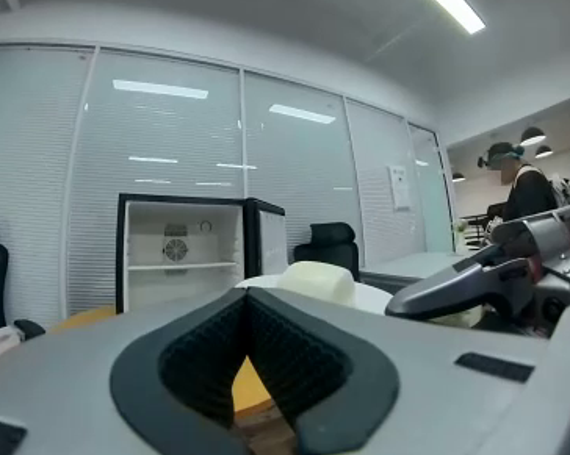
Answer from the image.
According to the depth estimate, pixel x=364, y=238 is 201cm from the camera.
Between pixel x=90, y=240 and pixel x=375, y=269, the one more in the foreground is pixel x=90, y=240.
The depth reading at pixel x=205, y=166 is 133cm.
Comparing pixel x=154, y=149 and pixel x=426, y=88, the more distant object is pixel x=426, y=88.
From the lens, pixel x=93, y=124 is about 98cm away.
